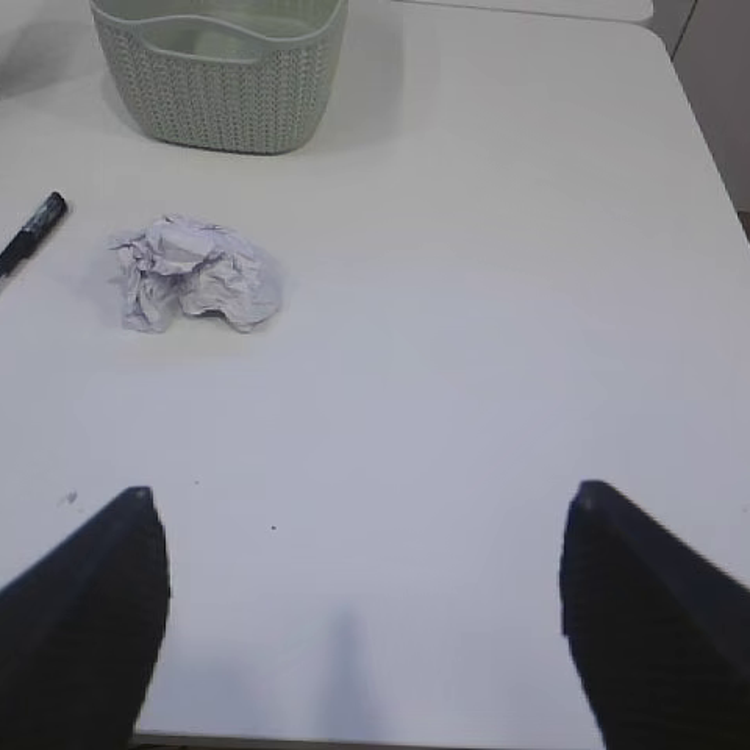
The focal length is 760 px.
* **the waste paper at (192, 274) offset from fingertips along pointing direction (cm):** 29.4
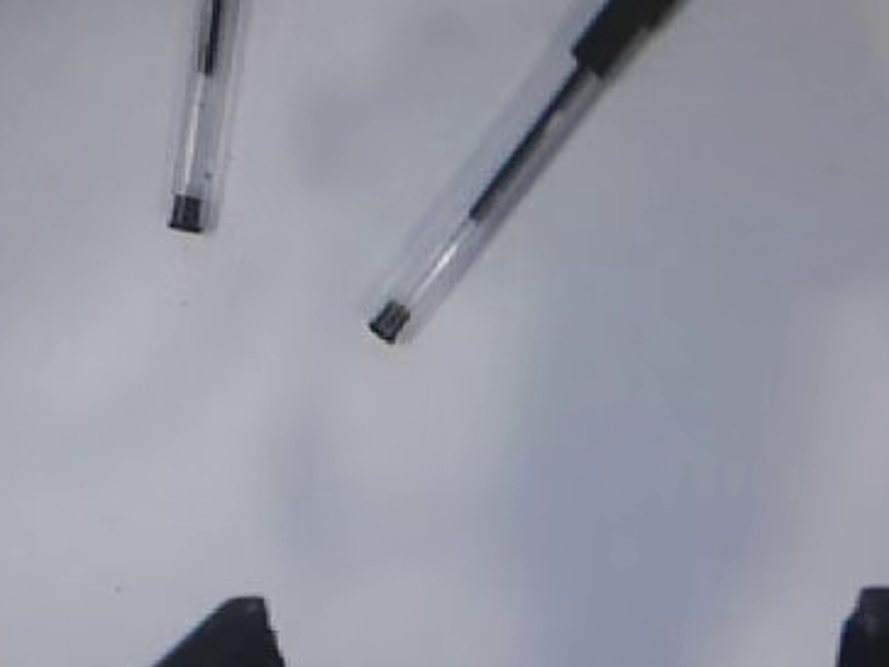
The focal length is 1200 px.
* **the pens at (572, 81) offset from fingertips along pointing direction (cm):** 19.6
